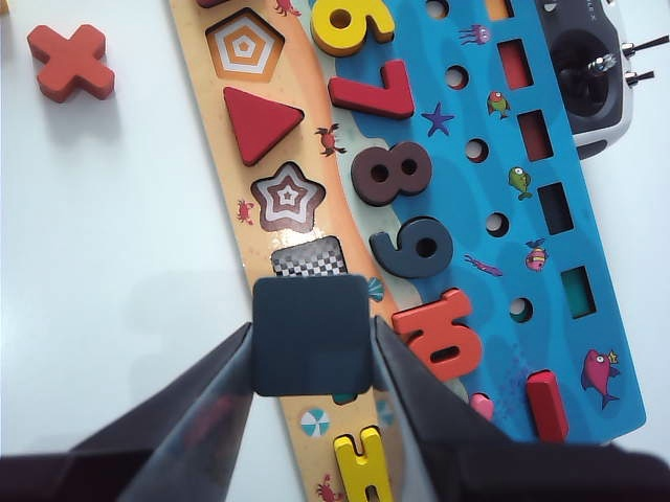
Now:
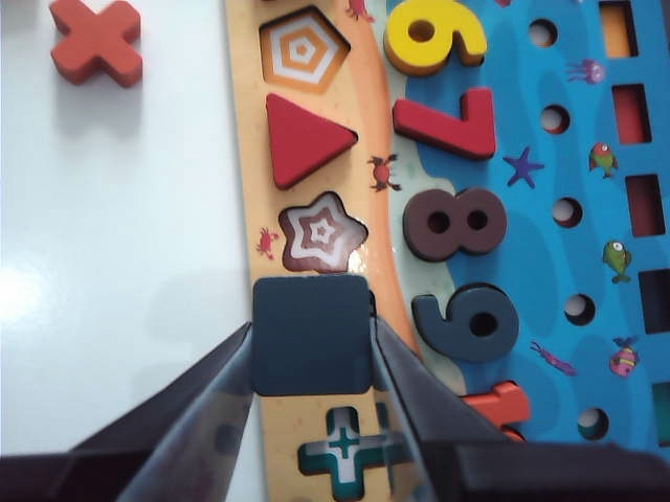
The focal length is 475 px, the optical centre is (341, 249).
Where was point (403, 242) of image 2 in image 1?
[354, 193]
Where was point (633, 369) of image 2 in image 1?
[545, 263]
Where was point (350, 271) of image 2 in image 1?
[316, 224]
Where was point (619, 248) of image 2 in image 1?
[520, 172]
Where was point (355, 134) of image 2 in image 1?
[301, 111]
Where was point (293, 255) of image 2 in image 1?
[268, 219]
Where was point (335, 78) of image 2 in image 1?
[276, 67]
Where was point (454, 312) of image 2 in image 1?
[403, 242]
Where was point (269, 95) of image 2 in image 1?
[225, 89]
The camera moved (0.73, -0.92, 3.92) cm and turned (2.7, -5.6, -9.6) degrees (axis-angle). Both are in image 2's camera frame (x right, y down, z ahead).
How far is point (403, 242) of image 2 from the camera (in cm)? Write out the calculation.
In image 1: (354, 193)
Lens distortion: small
With the camera's turn undone = (354, 193) rotated by (-2.7, 5.6, 9.6) degrees = (408, 222)
Shift in y = 222 - 242 = -20 px
Pixels from centre = 222 - 249 = -27 px
Depth = (focal length * move down - pixels from centre * move ahead) / shift = (475 * (-0.92) - (-27) * 3.92) / (-20) = (-437 - (-105.84)) / (-20) = -331.16 / (-20) = 16.6 cm
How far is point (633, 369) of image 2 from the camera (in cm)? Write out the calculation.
In image 1: (545, 263)
Lens distortion: small
With the camera's turn undone = (545, 263) rotated by (-2.7, 5.6, 9.6) degrees = (596, 326)
Shift in y = 326 - 369 = -43 px
Pixels from centre = 326 - 249 = 77 px
Depth = (focal length * move down - pixels from centre * move ahead) / shift = (475 * (-0.92) - 77 * 3.92) / (-43) = (-437 - 301.84) / (-43) = -738.84 / (-43) = 17.2 cm
